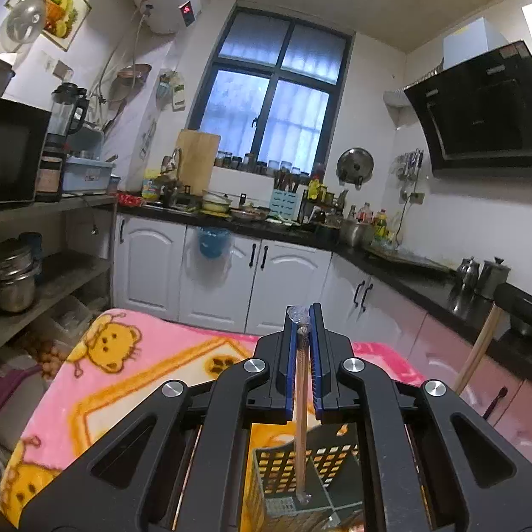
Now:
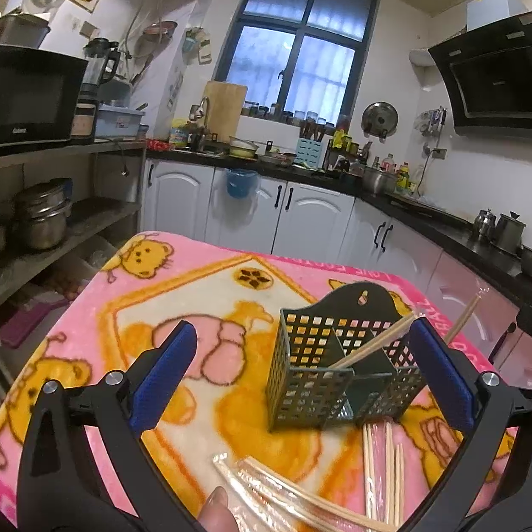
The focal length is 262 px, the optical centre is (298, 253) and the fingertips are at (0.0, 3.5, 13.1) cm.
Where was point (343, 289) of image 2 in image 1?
[321, 428]
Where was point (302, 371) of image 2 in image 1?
[279, 515]
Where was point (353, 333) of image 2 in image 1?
[331, 461]
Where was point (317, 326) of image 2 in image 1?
[292, 458]
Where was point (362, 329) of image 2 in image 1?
[342, 453]
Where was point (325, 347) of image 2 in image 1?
[304, 473]
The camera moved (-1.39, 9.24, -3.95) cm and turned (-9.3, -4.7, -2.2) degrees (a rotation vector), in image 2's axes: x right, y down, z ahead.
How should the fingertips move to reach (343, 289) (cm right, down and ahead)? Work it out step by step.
Match in image 1: (321, 428)
Lens distortion: too large to triangulate
Estimated depth ≈ 26.8 cm
Right of the camera = (x - centre x) × depth / focal length = (343 - 298) × 26.8 / 262 = 4.6 cm
Down from the camera = (y - centre y) × depth / focal length = (289 - 253) × 26.8 / 262 = 3.7 cm
Offset = (right, down, depth) - fingertips = (4.6, 3.7, 26.8) - (0.0, 3.5, 13.1) = (4.6, 0.2, 13.7) cm
Between the fingers? no
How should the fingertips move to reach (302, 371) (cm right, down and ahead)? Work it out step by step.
Match in image 1: (279, 515)
Lens distortion: too large to triangulate
Estimated depth ≈ 20.6 cm
Right of the camera ≈ 0.3 cm
Down from the camera ≈ 10.0 cm
Offset = (right, down, depth) - fingertips = (0.3, 10.0, 20.6) - (0.0, 3.5, 13.1) = (0.3, 6.5, 7.5) cm
Between the fingers? no
